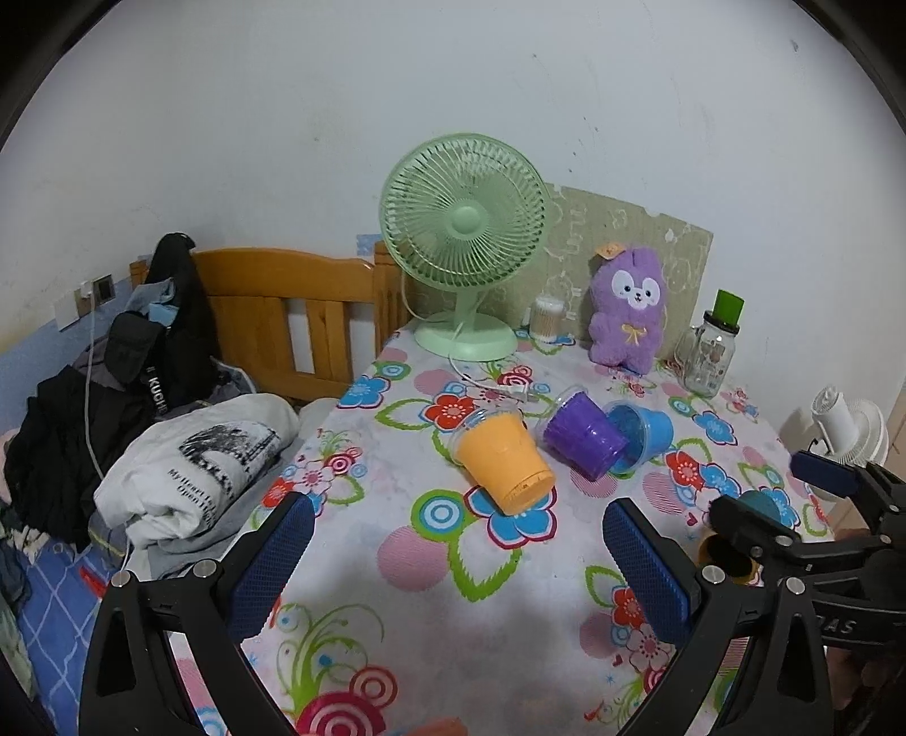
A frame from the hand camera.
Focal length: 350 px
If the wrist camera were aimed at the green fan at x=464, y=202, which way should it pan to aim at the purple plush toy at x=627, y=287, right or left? Right
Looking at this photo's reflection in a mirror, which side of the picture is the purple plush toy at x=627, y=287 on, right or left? Left
